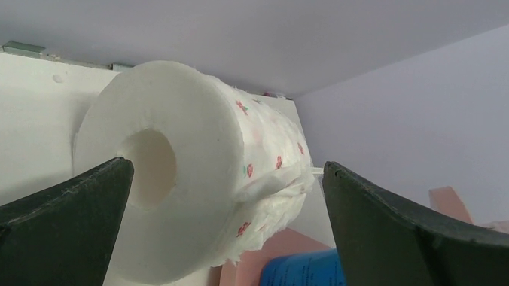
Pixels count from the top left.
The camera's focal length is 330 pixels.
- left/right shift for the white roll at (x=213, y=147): Left 0.2 in.
